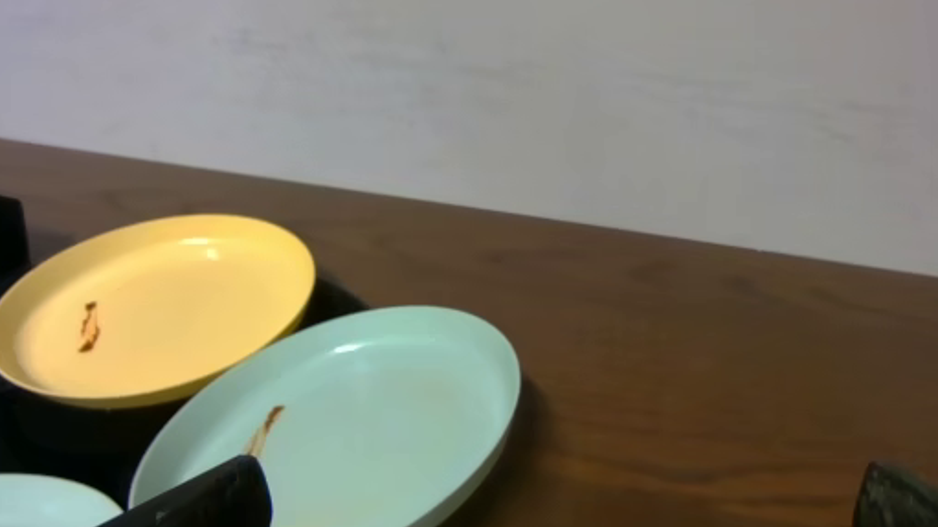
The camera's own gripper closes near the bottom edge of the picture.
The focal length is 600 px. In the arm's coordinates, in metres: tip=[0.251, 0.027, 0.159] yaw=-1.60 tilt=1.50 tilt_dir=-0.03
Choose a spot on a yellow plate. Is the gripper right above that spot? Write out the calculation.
Yellow plate: at (162, 300)
Spot straight below the gripper: below the image
Gap right in the image ~ -0.262 m
Gap up in the image ~ 0.283 m
Image right, in the arm's axes = (cos(yaw), sin(yaw)) = (cos(-1.60), sin(-1.60)) = (-0.029, -1.000)
Image up, in the arm's axes = (-sin(yaw), cos(yaw)) = (1.000, -0.029)
Move = gap right * image right + gap up * image up = -0.262 * (-0.029, -1.000) + 0.283 * (1.000, -0.029) = (0.291, 0.254) m
New position = tip + move = (0.251, 0.027) + (0.291, 0.254) = (0.542, 0.281) m
Length of the move = sqrt(0.291**2 + 0.254**2) = 0.386 m
Lined up (within 0.02 m)? 0.386 >= 0.02, so no
